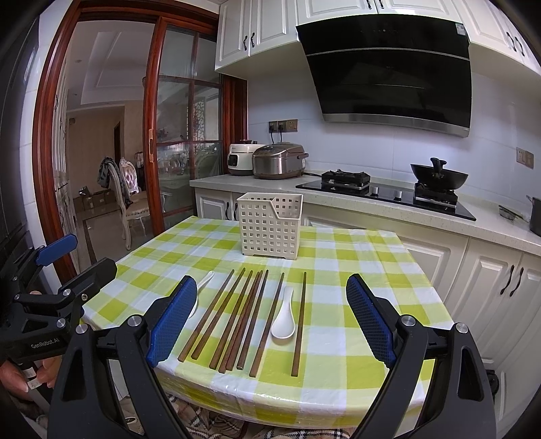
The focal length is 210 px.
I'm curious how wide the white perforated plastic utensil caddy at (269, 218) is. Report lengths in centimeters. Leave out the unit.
14.3
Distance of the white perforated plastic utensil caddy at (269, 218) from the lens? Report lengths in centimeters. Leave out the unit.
47.9
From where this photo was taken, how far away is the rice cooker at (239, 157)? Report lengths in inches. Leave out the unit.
52.5
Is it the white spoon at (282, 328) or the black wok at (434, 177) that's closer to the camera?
white spoon
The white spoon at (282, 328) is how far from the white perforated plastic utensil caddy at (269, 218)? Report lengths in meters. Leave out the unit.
0.257
